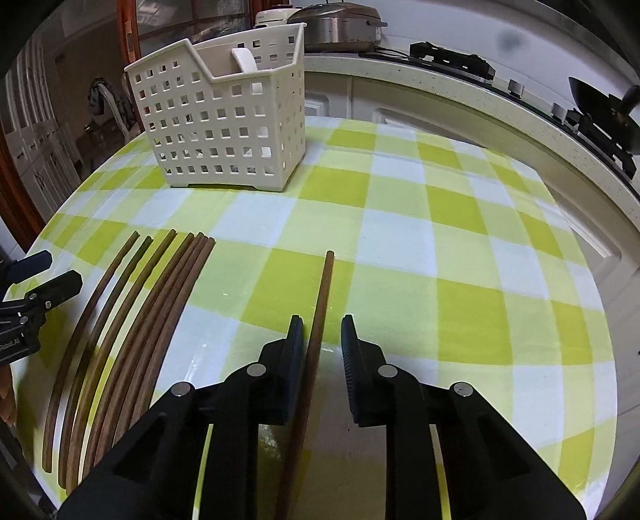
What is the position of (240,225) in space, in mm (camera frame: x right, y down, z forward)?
(-63, -30, 183)

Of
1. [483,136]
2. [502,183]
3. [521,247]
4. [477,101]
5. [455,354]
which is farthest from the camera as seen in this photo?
[483,136]

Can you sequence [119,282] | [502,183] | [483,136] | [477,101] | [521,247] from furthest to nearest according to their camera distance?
1. [483,136]
2. [477,101]
3. [502,183]
4. [521,247]
5. [119,282]

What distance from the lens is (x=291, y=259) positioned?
16.2 cm

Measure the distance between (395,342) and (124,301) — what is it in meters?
0.19

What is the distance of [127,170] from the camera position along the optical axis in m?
0.28

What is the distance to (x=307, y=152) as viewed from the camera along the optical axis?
259 mm

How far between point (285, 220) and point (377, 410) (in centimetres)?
15.0

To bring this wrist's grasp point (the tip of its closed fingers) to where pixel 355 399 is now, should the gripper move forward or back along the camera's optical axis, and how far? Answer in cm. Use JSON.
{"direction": "back", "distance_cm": 5.7}

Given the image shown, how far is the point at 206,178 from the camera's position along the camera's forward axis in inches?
8.16

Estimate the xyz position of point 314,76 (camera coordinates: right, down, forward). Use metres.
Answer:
(-0.018, -0.442, 0.458)

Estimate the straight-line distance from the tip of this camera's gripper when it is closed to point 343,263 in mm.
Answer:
50

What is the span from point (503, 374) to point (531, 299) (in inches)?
2.81

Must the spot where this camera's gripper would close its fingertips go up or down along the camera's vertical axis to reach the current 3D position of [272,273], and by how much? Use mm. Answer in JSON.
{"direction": "up", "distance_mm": 31}

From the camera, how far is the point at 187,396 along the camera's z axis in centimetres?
6.1

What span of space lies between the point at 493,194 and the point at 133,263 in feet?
1.18

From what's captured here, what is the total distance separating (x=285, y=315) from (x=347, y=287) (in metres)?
0.04

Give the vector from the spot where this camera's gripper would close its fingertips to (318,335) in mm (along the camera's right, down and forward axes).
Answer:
(-3, 2, 0)

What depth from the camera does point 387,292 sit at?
14.6 centimetres

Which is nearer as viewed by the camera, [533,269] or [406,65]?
[533,269]

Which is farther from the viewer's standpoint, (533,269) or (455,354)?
(533,269)

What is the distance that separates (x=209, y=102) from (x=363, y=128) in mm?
231

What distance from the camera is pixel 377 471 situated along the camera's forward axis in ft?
0.27

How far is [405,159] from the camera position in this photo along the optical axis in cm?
25.2

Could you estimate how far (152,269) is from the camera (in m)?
0.16

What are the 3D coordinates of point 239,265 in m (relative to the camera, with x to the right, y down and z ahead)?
(-0.055, 0.000, 0.159)
